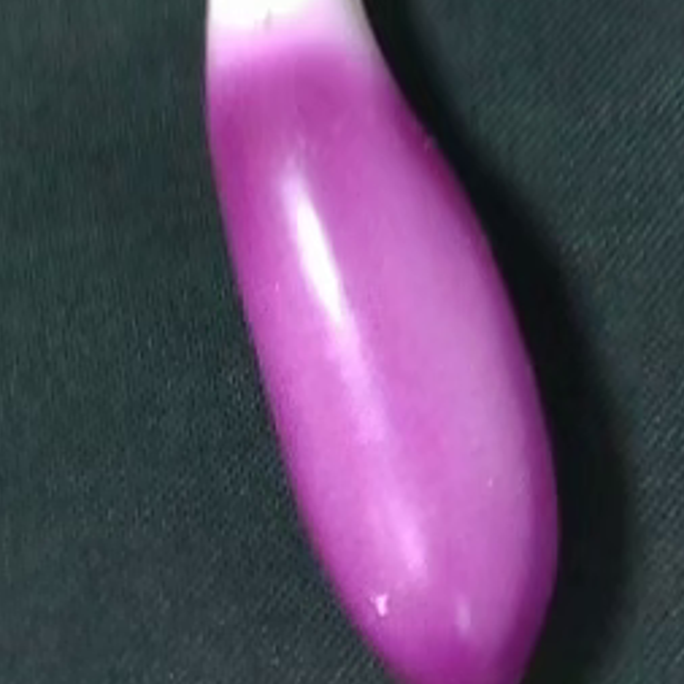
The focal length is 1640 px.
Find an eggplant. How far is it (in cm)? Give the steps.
Pixel: (371, 296)
Opposite edges: (237, 280), (474, 214)
Size in pixels = √((474 - 237)² + (280 - 214)²) = 246 px
Real size ≈ 4.7 cm
Depth = focal length × real size / size in pixels = 1640 × 4.7 / 246 = 31.3 cm
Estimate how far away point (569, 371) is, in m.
0.339
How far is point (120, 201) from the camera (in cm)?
35.5
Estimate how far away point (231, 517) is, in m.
0.337
